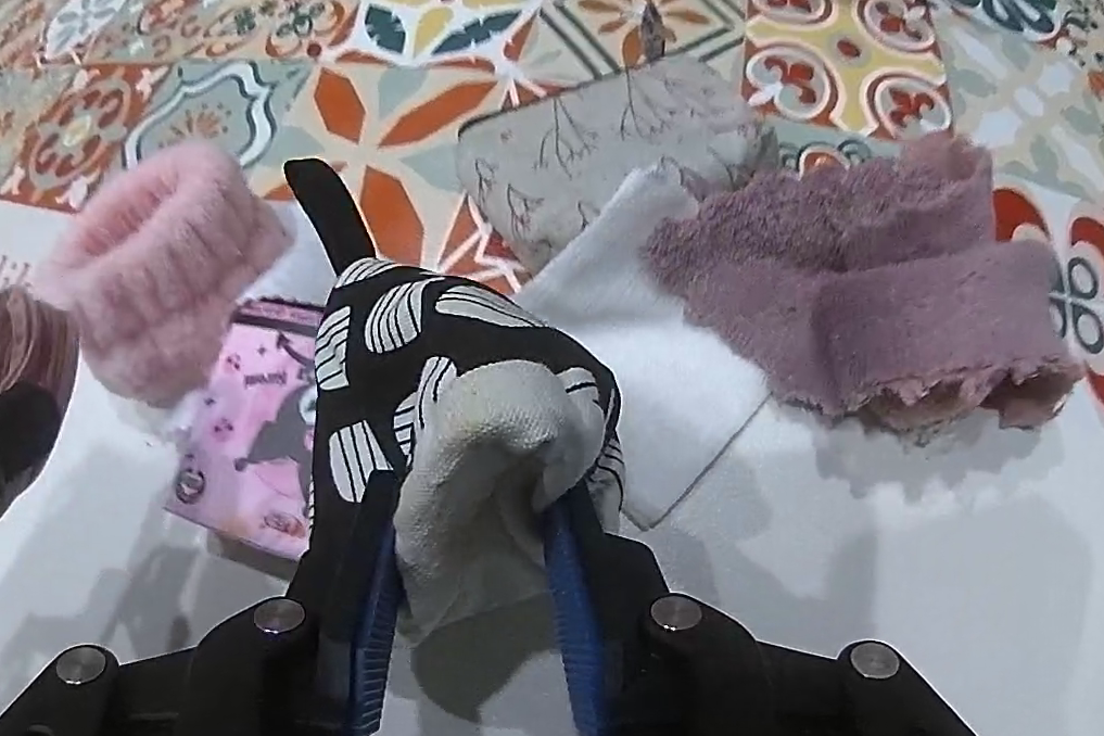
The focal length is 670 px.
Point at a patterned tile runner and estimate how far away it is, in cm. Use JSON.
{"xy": [248, 22], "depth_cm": 30.9}
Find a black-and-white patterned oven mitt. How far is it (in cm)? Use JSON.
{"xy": [405, 375], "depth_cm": 12.5}
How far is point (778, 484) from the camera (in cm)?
16.6
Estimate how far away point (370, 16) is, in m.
0.288
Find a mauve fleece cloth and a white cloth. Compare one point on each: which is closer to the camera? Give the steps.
Mauve fleece cloth: pixel (870, 286), depth ≈ 14.1 cm
White cloth: pixel (688, 394), depth ≈ 18.2 cm
Compare the depths: 14.1 < 18.2
Answer: mauve fleece cloth
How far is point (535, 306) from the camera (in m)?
0.189
